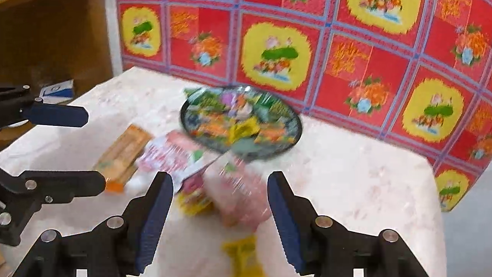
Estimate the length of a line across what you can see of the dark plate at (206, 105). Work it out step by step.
True span: about 17.2 cm
Edge pixels: (183, 104), (300, 137)
Span in pixels = sqrt((300 - 183)^2 + (137 - 104)^2) = 122 px
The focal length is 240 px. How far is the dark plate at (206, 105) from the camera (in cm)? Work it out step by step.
Depth = focal length * true span / span in pixels = 240 * 17.2 / 122 = 33.8 cm
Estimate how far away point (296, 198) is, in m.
0.09
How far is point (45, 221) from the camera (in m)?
0.18
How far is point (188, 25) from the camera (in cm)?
40.8
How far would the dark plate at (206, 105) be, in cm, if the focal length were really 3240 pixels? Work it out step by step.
Depth = focal length * true span / span in pixels = 3240 * 17.2 / 122 = 456.8 cm
